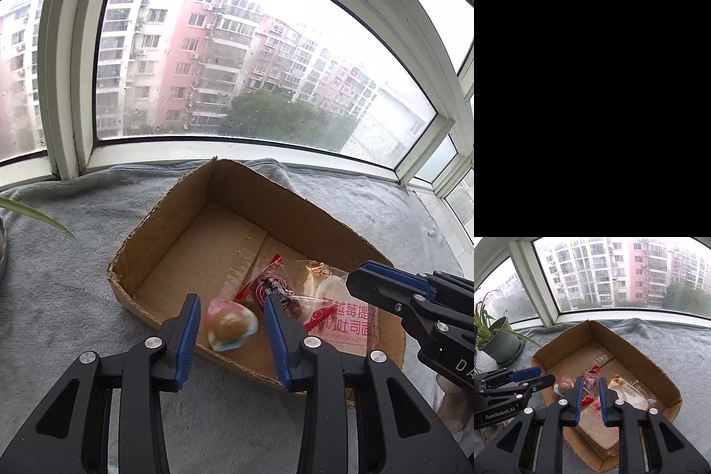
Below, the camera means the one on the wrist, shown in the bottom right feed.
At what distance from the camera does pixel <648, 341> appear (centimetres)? The depth is 26.8 centimetres.
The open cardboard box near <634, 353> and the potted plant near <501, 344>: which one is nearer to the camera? The open cardboard box.
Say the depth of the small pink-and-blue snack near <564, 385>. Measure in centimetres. Estimated at 19.5 centimetres.
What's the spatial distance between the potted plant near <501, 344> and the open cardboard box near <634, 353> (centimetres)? Somewhere around 36.0 centimetres.
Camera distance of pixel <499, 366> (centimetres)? Roughly 31.2 centimetres from the viewpoint.
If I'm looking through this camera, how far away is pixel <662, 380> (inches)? About 6.1 inches from the camera.
